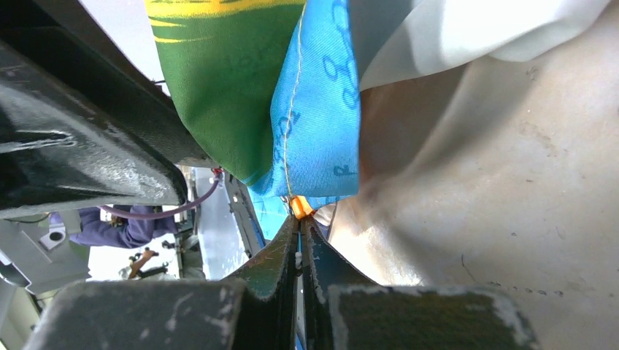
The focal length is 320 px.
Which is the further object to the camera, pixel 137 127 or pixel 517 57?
pixel 137 127

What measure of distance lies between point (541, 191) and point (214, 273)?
0.621 m

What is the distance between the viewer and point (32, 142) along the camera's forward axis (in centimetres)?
8.9

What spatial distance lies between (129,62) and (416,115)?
0.102 meters

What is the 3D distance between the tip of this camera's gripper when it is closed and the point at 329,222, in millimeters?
29

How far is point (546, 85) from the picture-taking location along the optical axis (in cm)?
7.1

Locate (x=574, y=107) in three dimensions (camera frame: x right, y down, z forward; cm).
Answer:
(5.6, -1.5, 6.6)

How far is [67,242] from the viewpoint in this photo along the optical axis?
0.794m

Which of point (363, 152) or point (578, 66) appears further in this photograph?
point (363, 152)

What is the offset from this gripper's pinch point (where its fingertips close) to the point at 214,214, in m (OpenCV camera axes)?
(-0.161, 0.045, 0.399)

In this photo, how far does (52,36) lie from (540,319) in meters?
0.164

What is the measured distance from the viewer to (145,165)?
8.8cm

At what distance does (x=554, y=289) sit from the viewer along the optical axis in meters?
0.073

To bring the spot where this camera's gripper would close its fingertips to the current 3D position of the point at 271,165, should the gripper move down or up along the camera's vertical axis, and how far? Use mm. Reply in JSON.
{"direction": "up", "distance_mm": 25}

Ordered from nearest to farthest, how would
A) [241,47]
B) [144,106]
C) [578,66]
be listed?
[578,66] → [241,47] → [144,106]

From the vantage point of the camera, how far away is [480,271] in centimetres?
9.1

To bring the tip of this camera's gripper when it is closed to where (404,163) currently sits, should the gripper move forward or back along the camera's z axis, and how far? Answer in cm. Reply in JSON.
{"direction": "back", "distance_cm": 3.3}

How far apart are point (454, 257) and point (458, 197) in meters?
0.020

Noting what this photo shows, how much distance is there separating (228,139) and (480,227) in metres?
0.082

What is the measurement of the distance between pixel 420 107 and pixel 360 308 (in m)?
0.089

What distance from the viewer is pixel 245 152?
110 mm

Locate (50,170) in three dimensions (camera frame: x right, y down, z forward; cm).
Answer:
(-7.9, -0.2, 9.5)

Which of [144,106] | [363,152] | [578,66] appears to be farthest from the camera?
[363,152]

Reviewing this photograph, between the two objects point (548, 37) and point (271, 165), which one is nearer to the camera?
point (548, 37)

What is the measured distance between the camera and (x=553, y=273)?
0.073 metres

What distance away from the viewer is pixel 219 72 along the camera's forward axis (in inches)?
3.63

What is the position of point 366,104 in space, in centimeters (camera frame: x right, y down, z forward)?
(2.4, -3.1, 13.4)
